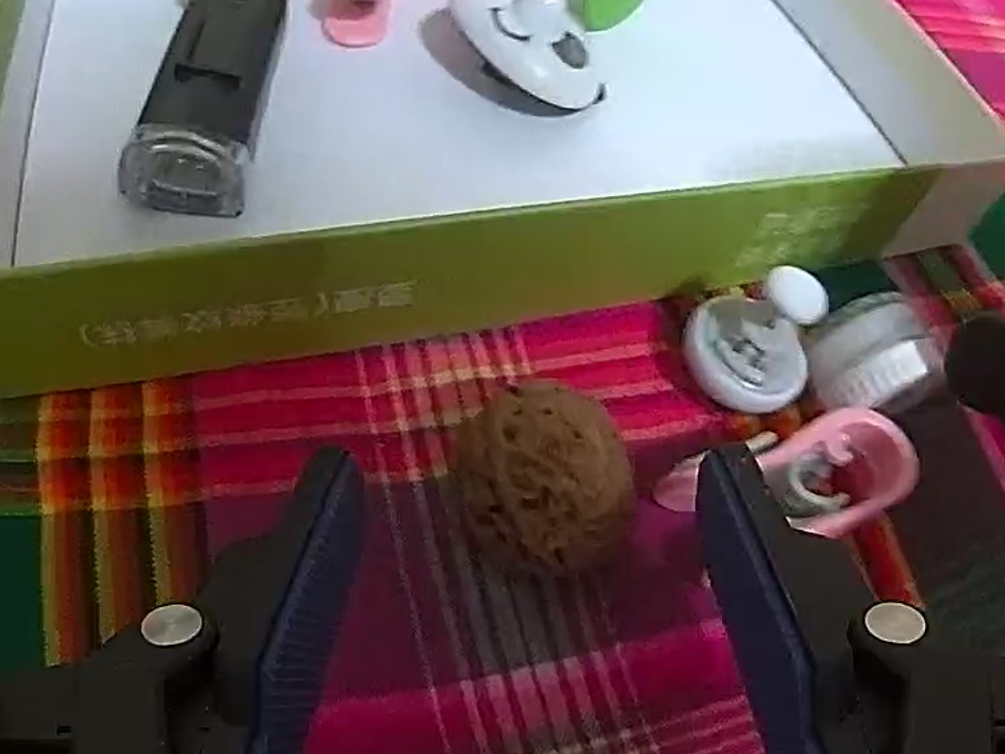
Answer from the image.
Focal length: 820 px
**From where the camera stands, is the brown ball or the dark bottle closer? Reply in plain English.**
Looking at the brown ball and the dark bottle, what sits nearer the lens is the brown ball.

**What does the brown ball measure across (mm)? Reply in plain English.**
Width-wise, the brown ball comes in at 27 millimetres.

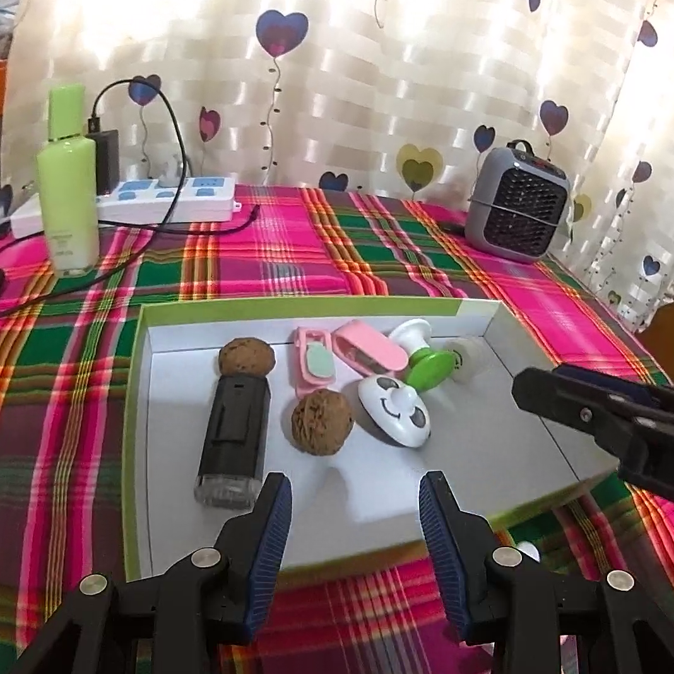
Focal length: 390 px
**From where the camera stands, is the panda toy or the shallow box closer? Reply in plain English.**
Looking at the panda toy and the shallow box, what sits nearer the lens is the shallow box.

**What does the panda toy measure across (mm)? Reply in plain English.**
Width-wise, the panda toy comes in at 26 millimetres.

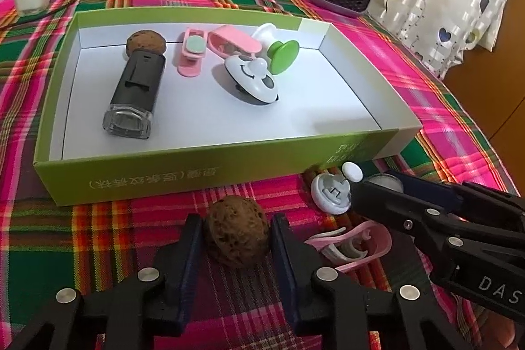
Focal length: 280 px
**From where the camera stands, is the pink clip or the brown walnut closer? Reply in plain English.**
Looking at the pink clip and the brown walnut, what sits nearer the lens is the brown walnut.

**What does the brown walnut measure across (mm)? Reply in plain English.**
Width-wise, the brown walnut comes in at 26 millimetres.

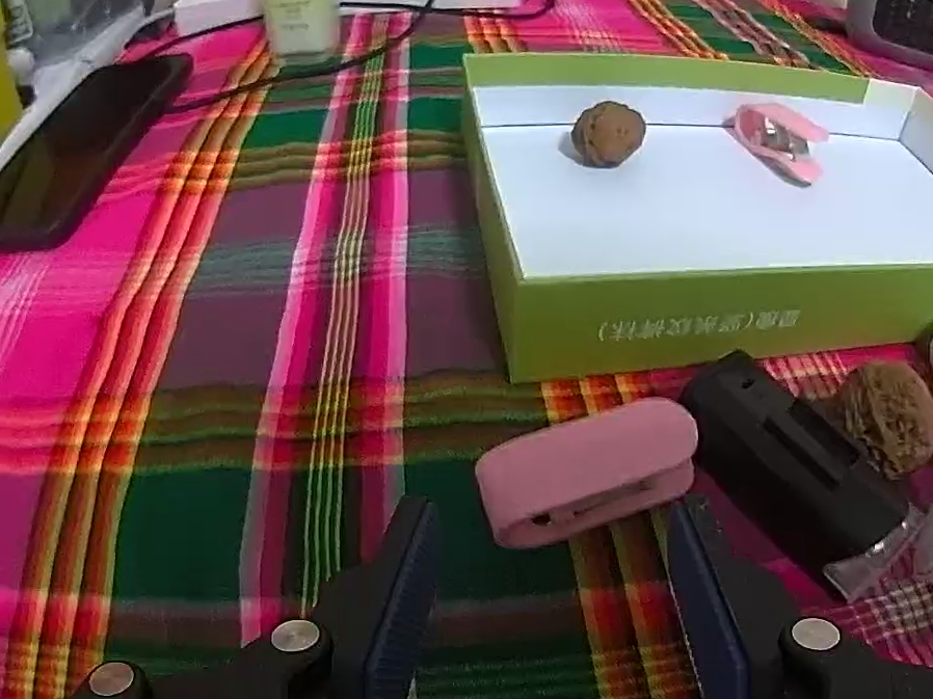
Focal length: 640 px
**From where the camera stands, is the pink clip or the pink stapler-like case closer? Reply in plain English.**
Looking at the pink clip and the pink stapler-like case, what sits nearer the lens is the pink stapler-like case.

